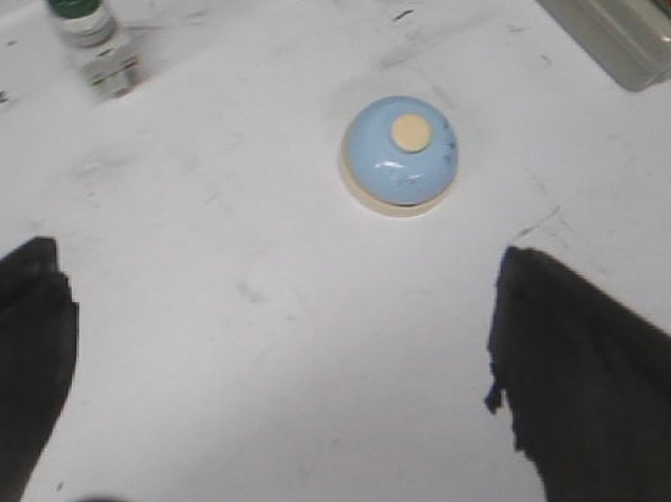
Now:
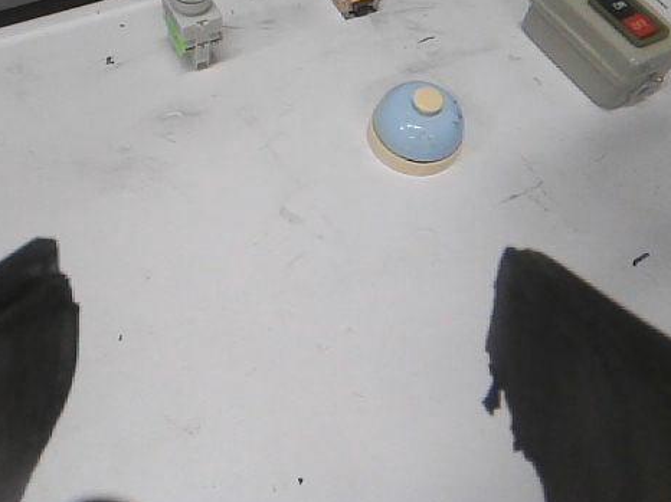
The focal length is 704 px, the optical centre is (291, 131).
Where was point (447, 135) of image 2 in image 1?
[437, 175]
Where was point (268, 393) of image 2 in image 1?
out of view
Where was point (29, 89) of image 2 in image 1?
out of view
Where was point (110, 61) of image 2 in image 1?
[1, 98]
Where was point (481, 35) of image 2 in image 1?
out of view
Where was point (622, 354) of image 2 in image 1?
on the gripper
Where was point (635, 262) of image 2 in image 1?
out of view
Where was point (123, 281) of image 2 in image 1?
hidden
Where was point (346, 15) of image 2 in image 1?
out of view
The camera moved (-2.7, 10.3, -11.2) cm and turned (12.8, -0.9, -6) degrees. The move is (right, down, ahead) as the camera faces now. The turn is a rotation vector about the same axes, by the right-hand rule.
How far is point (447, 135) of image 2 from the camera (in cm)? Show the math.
Same point in image 1: (437, 175)
Lens distortion: small
With the camera's turn undone = (437, 175) rotated by (-12.8, 0.9, 6) degrees = (441, 355)
Disparity in y = 355 - 135 = 220 px
Pixels from centre = 355 - 131 = 224 px
Depth = (focal length · move down - pixels from centre · move ahead) / disparity = (704 · 10.3 - 224 · (-11.2)) / 220 = (7251.2 - (-2508.8)) / 220 = 9760 / 220 = 44.4 cm
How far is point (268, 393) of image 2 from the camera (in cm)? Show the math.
Same point in image 1: out of view, so can't triangulate
Estimated depth ≈ 36.9 cm
